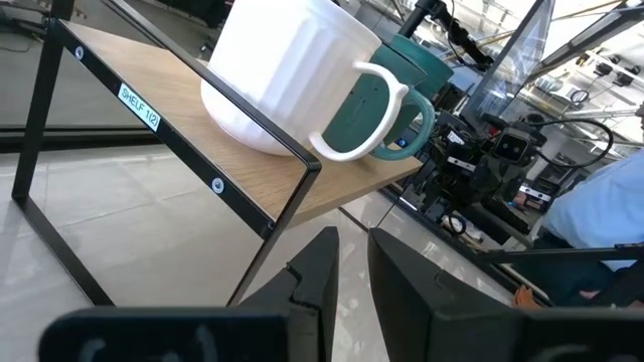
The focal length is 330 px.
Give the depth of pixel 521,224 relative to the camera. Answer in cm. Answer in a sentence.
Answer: The depth of pixel 521,224 is 81.1cm.
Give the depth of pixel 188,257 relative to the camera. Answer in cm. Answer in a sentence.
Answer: The depth of pixel 188,257 is 34.4cm.
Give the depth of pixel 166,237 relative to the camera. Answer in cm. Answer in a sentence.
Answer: The depth of pixel 166,237 is 35.1cm.
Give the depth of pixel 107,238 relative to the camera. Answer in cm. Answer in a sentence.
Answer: The depth of pixel 107,238 is 31.2cm.
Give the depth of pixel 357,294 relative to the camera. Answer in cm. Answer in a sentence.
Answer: The depth of pixel 357,294 is 34.3cm.
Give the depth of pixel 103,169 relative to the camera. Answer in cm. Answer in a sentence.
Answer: The depth of pixel 103,169 is 38.6cm.
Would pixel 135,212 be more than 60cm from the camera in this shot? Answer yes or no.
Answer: No.
